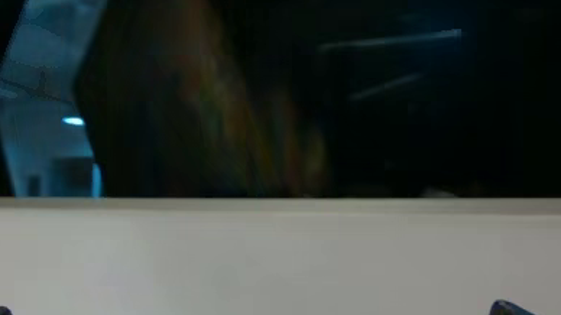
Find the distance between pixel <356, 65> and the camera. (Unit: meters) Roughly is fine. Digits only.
0.71
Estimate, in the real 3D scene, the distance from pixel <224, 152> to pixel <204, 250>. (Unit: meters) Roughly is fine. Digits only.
0.16
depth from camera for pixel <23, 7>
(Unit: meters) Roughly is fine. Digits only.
0.93
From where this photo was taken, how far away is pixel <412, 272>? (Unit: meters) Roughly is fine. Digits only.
0.62
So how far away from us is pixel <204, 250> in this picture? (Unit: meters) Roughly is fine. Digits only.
0.71
